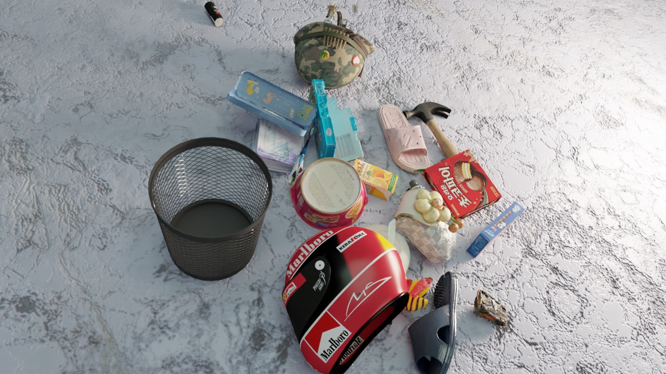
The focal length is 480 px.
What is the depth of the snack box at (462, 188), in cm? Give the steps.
Edges: (444, 159), (480, 210)
Physical span ≈ 16.0 cm
Span in pixels = √((480 - 444)² + (210 - 159)²) = 62 px
Distance from the camera = focal length × physical span / span in pixels = 480 × 16.0 / 62 = 123.9 cm
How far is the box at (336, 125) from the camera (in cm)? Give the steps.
Edges: (321, 79), (335, 157)
Physical span ≈ 20.9 cm
Span in pixels = √((335 - 321)² + (157 - 79)²) = 79 px
Distance from the camera = focal length × physical span / span in pixels = 480 × 20.9 / 79 = 127.0 cm
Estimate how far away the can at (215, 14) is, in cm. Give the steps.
Edges: (207, 2), (221, 26)
Physical span ≈ 8.4 cm
Span in pixels = √((221 - 207)² + (26 - 2)²) = 28 px
Distance from the camera = focal length × physical span / span in pixels = 480 × 8.4 / 28 = 144.0 cm
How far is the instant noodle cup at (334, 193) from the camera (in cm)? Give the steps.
Edges: (290, 193), (366, 193)
Physical span ≈ 17.8 cm
Span in pixels = 366 - 290 = 76 px
Distance from the camera = focal length × physical span / span in pixels = 480 × 17.8 / 76 = 112.4 cm
